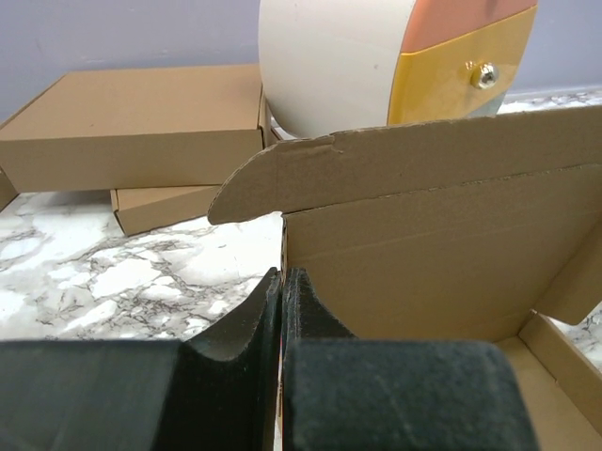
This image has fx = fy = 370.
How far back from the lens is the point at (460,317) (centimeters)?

In camera coordinates, the point at (460,317) has a depth of 24.3 cm.

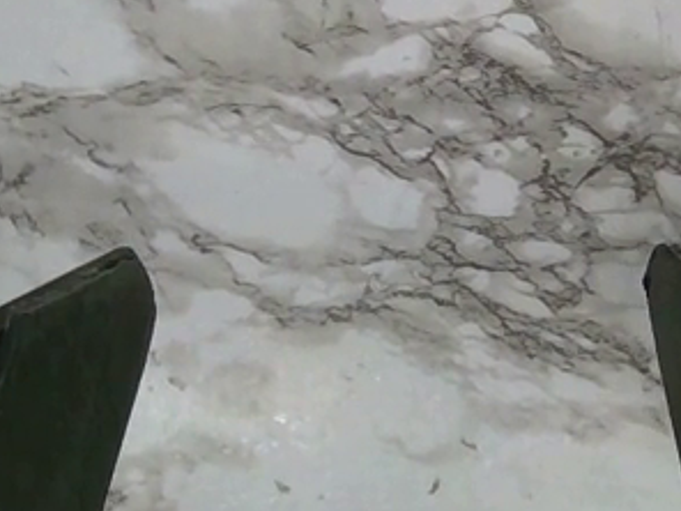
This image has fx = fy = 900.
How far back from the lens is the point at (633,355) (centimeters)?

In camera coordinates, the point at (633,355) has a depth of 35.7 cm.

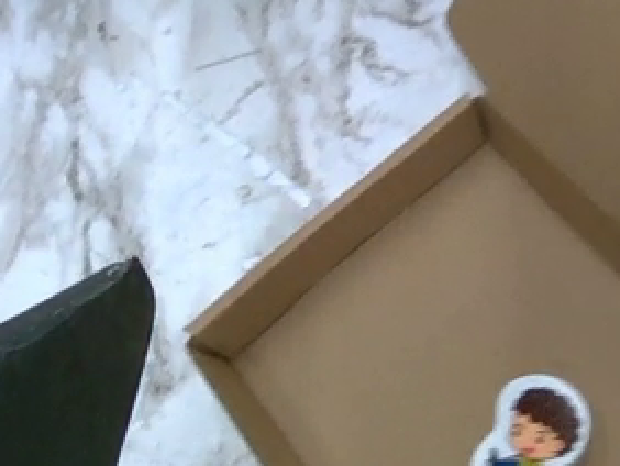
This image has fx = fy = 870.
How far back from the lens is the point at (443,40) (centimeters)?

In camera coordinates, the point at (443,40) has a depth of 35.2 cm.

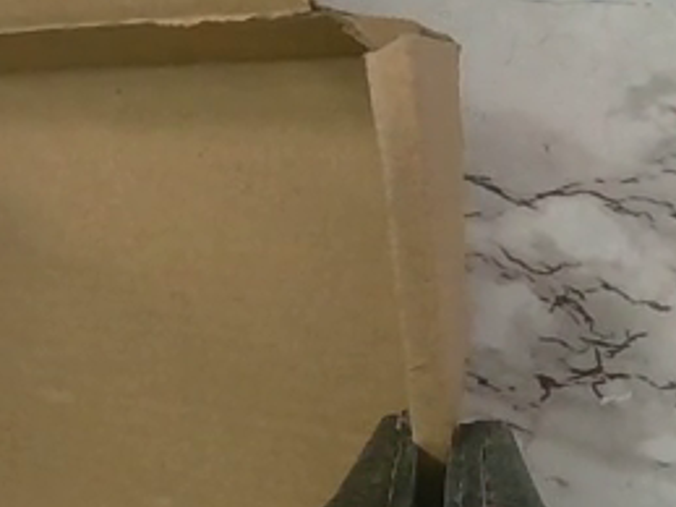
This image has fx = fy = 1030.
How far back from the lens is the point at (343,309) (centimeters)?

In camera coordinates, the point at (343,309) has a depth of 17.5 cm.

